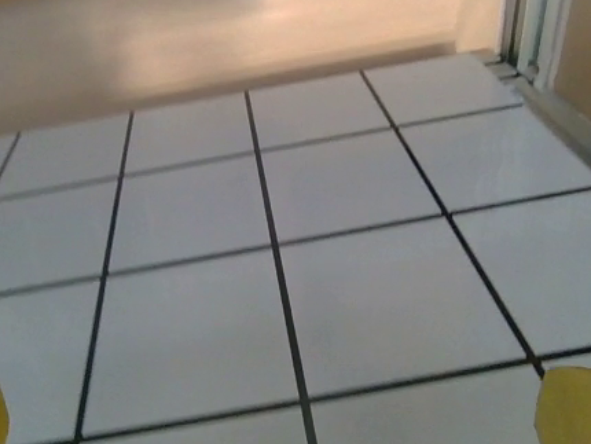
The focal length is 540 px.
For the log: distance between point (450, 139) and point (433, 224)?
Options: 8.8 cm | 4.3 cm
8.8 cm
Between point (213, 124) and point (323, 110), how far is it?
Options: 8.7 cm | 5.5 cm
8.7 cm
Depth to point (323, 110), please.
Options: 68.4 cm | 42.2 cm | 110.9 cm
42.2 cm
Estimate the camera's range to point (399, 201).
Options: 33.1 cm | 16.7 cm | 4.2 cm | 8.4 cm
33.1 cm
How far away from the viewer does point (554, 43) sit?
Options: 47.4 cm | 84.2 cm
47.4 cm
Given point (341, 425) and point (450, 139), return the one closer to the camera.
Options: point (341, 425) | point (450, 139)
point (341, 425)
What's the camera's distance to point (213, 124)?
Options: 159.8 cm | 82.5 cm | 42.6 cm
42.6 cm
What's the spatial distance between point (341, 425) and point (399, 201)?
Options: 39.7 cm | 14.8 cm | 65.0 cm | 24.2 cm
14.8 cm
